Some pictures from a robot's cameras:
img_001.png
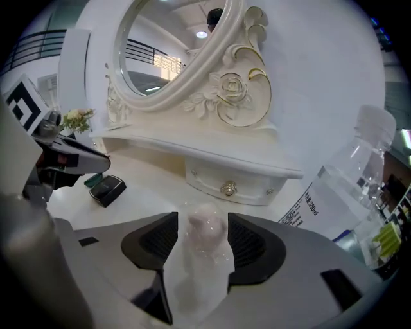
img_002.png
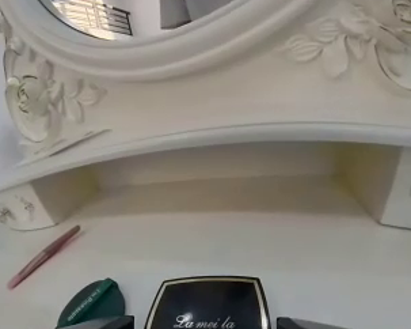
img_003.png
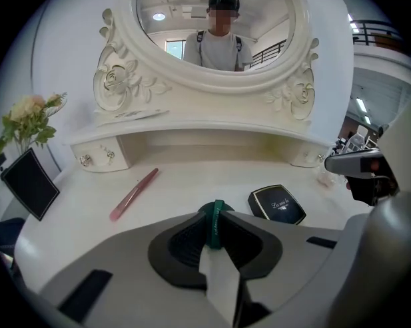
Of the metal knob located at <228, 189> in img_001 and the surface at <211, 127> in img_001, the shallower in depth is the metal knob located at <228, 189> in img_001.
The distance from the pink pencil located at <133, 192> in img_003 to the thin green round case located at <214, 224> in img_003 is 4.9 inches.
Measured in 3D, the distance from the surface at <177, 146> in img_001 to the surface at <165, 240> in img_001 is 4.7 inches.
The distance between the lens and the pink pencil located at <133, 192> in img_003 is 5.2 inches.
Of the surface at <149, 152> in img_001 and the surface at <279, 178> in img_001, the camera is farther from the surface at <149, 152> in img_001.
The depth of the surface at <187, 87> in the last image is 7.7 inches.
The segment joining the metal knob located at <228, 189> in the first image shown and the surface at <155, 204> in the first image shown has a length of 4.9 inches.
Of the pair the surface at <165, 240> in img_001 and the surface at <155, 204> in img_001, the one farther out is the surface at <155, 204> in img_001.
